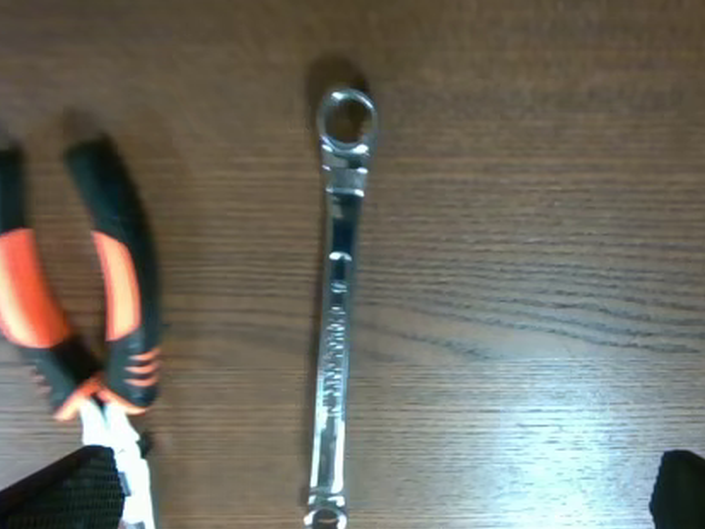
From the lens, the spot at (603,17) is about 166 mm away.
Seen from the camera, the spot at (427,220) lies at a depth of 186 mm.
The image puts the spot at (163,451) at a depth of 216 mm.
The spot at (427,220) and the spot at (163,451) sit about 134 mm from each other.
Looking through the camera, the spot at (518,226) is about 185 mm away.
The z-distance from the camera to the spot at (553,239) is 185 mm.
